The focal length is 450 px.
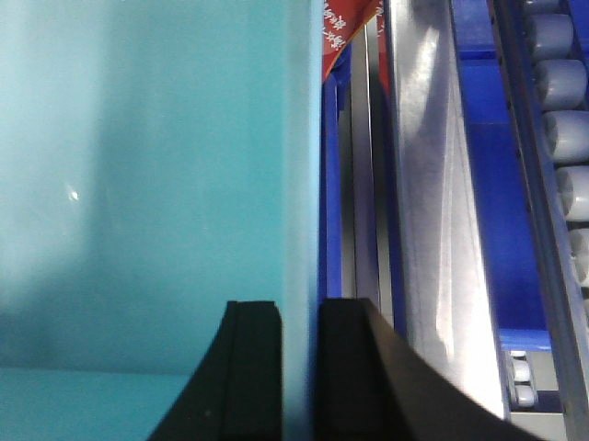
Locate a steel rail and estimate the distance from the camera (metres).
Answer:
(433,184), 0.240 metres

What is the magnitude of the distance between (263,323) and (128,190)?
148 mm

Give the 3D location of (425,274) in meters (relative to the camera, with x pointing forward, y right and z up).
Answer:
(0.222, 0.064, -0.034)

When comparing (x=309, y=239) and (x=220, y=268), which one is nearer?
(x=309, y=239)

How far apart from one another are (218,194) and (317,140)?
0.314 feet

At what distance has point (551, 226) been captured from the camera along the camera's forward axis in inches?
10.44

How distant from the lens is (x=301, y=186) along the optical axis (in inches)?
5.07

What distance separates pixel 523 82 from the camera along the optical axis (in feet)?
0.991

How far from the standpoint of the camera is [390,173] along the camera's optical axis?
0.846 ft

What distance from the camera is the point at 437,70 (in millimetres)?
270

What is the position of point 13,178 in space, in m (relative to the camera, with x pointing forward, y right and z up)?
(0.223, -0.137, 0.013)

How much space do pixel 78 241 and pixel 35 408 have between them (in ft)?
0.254

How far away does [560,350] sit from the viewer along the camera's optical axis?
0.250 meters

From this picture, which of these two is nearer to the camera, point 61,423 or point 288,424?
point 288,424

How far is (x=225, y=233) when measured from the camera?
214 millimetres

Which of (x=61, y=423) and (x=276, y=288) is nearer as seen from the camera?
(x=61, y=423)

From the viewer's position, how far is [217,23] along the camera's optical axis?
0.232 metres

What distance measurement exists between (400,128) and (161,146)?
131 mm
